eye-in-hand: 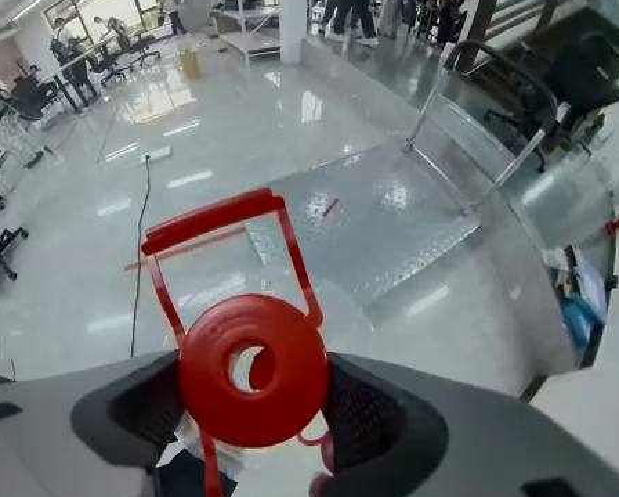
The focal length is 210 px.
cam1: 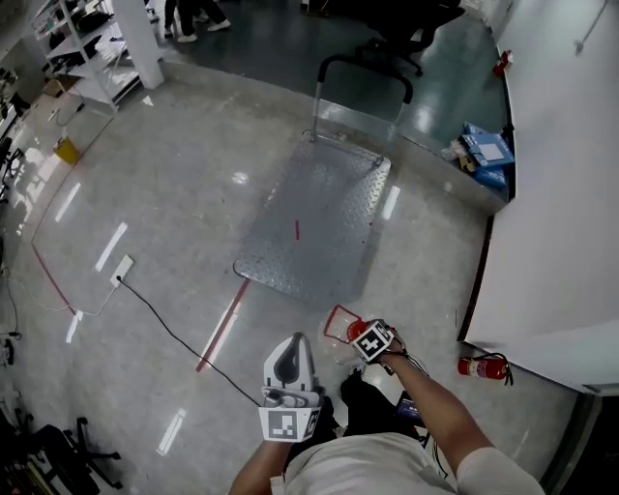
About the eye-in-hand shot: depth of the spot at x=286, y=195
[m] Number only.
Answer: 0.859
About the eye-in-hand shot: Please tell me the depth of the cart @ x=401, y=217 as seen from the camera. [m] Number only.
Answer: 0.890
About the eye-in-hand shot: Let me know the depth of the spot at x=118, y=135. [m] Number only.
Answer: 1.268
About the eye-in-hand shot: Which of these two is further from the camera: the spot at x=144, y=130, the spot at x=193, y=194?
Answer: spot at x=144, y=130
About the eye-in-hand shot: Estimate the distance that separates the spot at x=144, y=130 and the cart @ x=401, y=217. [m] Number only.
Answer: 2.014
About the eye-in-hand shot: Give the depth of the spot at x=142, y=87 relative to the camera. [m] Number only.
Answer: 1.744
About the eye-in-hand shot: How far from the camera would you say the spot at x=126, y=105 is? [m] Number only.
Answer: 1.527
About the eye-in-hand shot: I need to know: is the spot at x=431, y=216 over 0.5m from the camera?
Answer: Yes.
